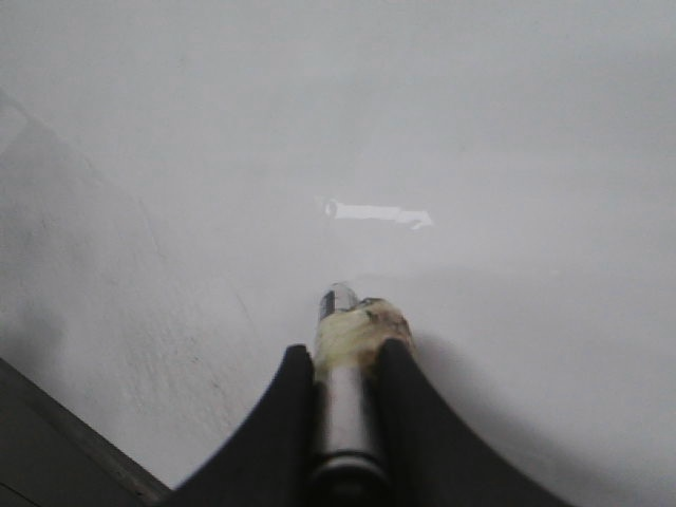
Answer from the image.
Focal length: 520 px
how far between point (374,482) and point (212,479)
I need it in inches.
I'd say 1.0 in.
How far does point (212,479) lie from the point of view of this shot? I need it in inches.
2.6 in.
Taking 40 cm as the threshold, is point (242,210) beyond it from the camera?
No
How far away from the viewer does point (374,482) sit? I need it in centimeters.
I'd estimate 7.8 cm.
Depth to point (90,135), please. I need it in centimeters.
It's 32.8 cm away.
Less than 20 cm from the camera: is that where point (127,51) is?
No
